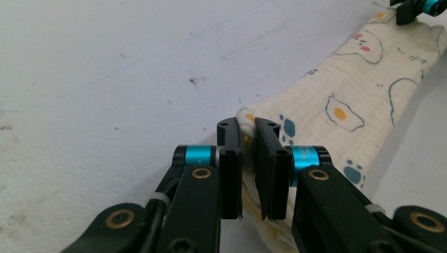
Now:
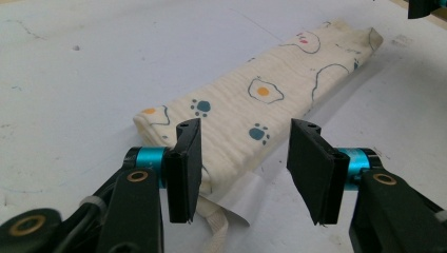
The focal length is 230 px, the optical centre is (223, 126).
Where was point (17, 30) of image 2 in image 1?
out of view
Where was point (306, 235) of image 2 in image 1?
hidden
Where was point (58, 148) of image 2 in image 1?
[34, 76]
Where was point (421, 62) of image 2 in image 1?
hidden
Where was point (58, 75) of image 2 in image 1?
[32, 13]
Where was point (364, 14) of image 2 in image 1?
out of view
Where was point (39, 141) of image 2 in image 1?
[13, 69]
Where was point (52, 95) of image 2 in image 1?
[26, 30]
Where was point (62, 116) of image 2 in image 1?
[38, 49]
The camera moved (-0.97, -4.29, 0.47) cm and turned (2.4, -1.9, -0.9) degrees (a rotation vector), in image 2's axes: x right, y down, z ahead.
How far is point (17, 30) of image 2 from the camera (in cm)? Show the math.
Same point in image 1: out of view, so can't triangulate
Estimated depth ≈ 20.6 cm
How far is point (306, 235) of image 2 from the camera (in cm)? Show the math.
Same point in image 1: hidden, so can't triangulate
Estimated depth ≈ 14.9 cm
